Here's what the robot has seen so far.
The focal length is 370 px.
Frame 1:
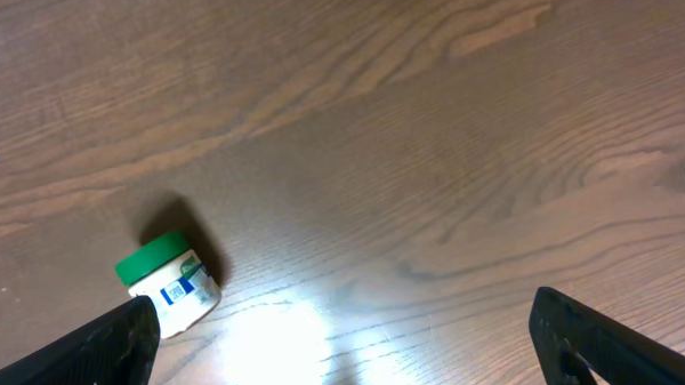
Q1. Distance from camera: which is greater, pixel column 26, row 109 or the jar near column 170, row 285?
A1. In terms of distance to the camera, between pixel column 26, row 109 and the jar near column 170, row 285 the larger belongs to pixel column 26, row 109.

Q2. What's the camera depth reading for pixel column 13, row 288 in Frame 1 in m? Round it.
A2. The distance between the lens and pixel column 13, row 288 in Frame 1 is 0.38 meters.

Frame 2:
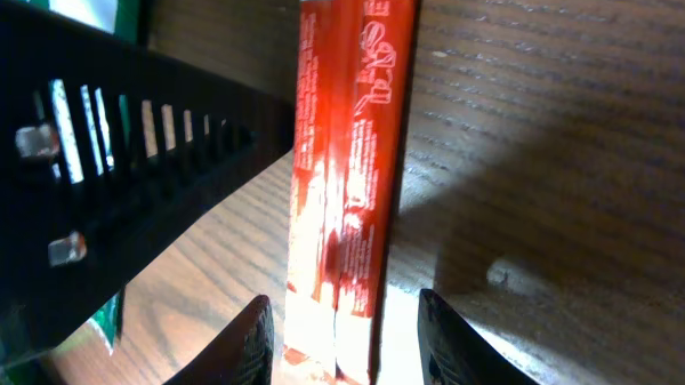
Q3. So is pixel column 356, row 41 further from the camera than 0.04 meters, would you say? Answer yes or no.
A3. yes

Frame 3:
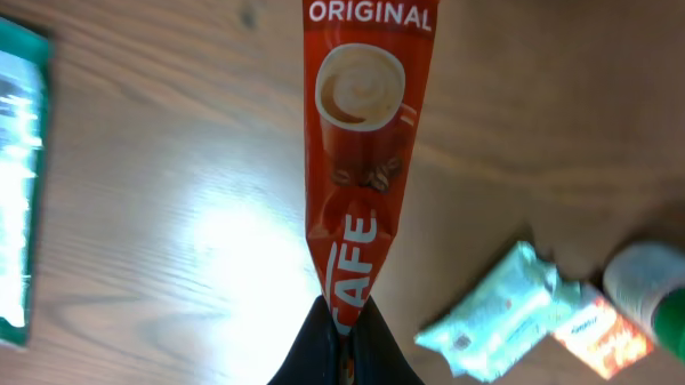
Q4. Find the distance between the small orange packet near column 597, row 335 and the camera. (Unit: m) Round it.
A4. The small orange packet near column 597, row 335 lies at roughly 0.32 meters from the camera.

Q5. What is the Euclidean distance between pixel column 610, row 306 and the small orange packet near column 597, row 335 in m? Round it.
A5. Measured in 3D, the distance from pixel column 610, row 306 to the small orange packet near column 597, row 335 is 0.03 meters.

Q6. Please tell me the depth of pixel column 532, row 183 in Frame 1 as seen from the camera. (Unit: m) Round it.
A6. Looking through the camera, pixel column 532, row 183 in Frame 1 is about 0.40 meters away.

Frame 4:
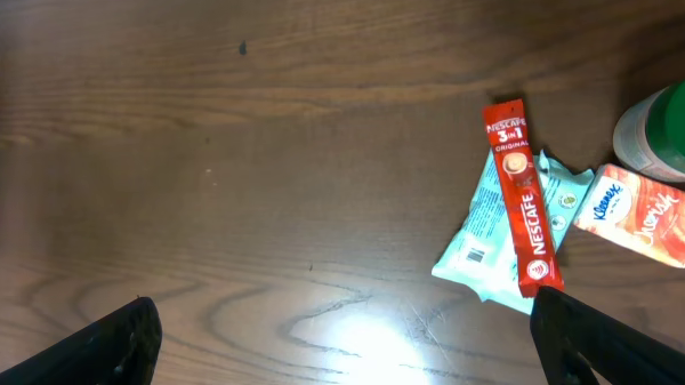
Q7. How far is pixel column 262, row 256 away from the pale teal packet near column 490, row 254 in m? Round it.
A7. The actual distance between pixel column 262, row 256 and the pale teal packet near column 490, row 254 is close to 0.23 meters.

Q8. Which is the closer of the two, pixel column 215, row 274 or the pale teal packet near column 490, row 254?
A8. Comparing how far pixel column 215, row 274 and the pale teal packet near column 490, row 254 are from the camera, the nearer is the pale teal packet near column 490, row 254.

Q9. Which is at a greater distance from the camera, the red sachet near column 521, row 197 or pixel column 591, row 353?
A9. Checking the red sachet near column 521, row 197 against pixel column 591, row 353, the farther from the camera turns out to be the red sachet near column 521, row 197.

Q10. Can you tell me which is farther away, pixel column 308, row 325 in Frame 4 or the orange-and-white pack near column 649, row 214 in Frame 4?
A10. For pixel column 308, row 325 in Frame 4 versus the orange-and-white pack near column 649, row 214 in Frame 4, the deeper object is pixel column 308, row 325 in Frame 4.

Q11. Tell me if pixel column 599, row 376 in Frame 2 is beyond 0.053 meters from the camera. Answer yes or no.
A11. yes

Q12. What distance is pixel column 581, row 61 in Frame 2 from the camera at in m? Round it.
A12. The depth of pixel column 581, row 61 in Frame 2 is 0.07 meters.

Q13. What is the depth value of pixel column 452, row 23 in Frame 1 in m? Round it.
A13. From the look of it, pixel column 452, row 23 in Frame 1 is 0.39 meters from the camera.

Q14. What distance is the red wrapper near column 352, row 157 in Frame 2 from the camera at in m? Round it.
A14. Looking through the camera, the red wrapper near column 352, row 157 in Frame 2 is about 0.10 meters away.

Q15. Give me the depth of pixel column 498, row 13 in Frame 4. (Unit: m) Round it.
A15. Seen from the camera, pixel column 498, row 13 in Frame 4 lies at a depth of 0.33 meters.

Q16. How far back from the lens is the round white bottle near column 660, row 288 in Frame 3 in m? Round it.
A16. The estimated depth of the round white bottle near column 660, row 288 in Frame 3 from the camera is 0.28 meters.

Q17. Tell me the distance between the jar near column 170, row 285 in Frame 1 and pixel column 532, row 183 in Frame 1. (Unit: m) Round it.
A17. The 3D distance between the jar near column 170, row 285 in Frame 1 and pixel column 532, row 183 in Frame 1 comes to 0.38 meters.

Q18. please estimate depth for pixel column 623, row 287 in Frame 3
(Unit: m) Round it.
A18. The camera is separated from pixel column 623, row 287 in Frame 3 by 0.31 meters.

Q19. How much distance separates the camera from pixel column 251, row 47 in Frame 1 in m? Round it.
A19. The camera sees pixel column 251, row 47 in Frame 1 at a depth of 0.38 meters.

